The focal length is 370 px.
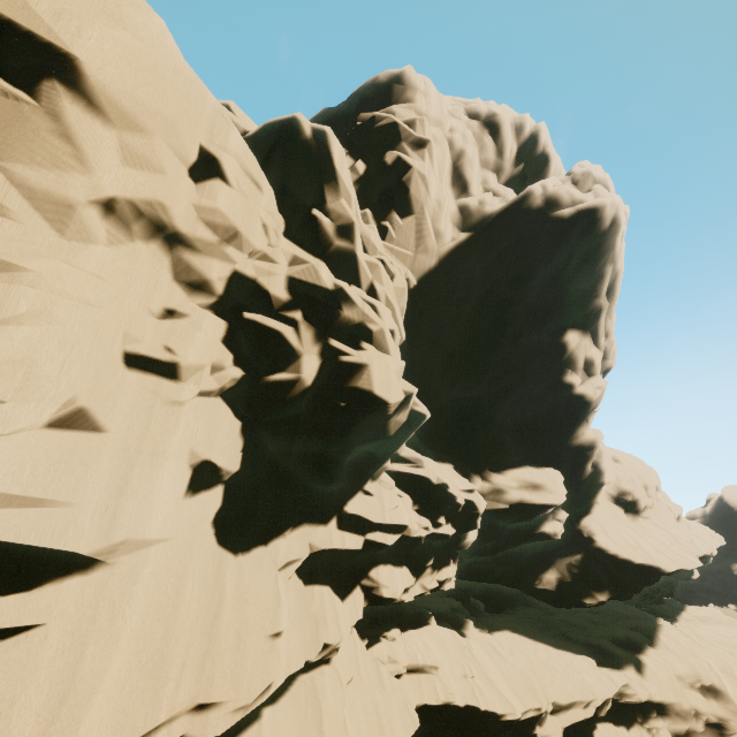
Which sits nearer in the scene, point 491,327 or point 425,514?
point 425,514

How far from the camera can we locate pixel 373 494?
15.8 meters

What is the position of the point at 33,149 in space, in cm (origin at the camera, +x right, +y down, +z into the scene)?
(-496, -325, 546)

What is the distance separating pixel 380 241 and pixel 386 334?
7.19 metres

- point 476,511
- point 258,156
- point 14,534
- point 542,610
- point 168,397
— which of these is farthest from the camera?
point 542,610

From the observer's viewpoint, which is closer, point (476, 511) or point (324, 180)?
point (324, 180)

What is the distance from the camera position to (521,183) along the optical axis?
2869 cm

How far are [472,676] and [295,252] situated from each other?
1931 cm

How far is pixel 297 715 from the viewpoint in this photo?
9328 mm

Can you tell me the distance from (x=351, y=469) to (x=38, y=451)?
1024cm

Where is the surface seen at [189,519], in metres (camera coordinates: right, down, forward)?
(-3.99, 3.37, 8.20)

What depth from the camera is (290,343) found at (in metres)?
10.2

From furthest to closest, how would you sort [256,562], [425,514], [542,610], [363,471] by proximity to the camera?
1. [542,610]
2. [425,514]
3. [363,471]
4. [256,562]

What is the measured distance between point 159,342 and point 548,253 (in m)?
24.2

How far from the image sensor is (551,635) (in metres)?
26.0

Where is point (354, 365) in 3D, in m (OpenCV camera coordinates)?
(-0.42, -0.08, 10.82)

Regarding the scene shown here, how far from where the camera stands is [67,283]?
19.4 ft

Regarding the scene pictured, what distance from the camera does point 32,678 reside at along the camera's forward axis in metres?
4.95

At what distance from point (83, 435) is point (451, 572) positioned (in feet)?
60.5

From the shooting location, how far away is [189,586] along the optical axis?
24.5ft

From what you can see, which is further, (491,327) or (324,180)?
(491,327)

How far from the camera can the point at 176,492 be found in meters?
7.84

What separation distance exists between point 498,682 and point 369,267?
64.6 ft
